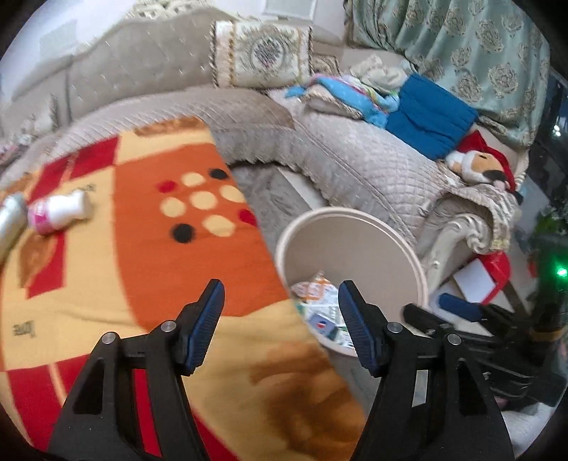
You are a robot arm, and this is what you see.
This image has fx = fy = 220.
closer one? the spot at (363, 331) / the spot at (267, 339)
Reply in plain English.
The spot at (363, 331), I think.
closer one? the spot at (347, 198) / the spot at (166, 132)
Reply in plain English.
The spot at (166, 132), I think.
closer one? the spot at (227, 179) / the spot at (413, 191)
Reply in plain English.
The spot at (227, 179), I think.
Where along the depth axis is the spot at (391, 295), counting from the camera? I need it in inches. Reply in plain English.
It's 15.2in away.
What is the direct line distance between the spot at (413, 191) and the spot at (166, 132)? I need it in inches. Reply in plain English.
I get 27.5in.
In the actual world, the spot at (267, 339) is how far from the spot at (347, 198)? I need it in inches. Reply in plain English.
It's about 29.7in.
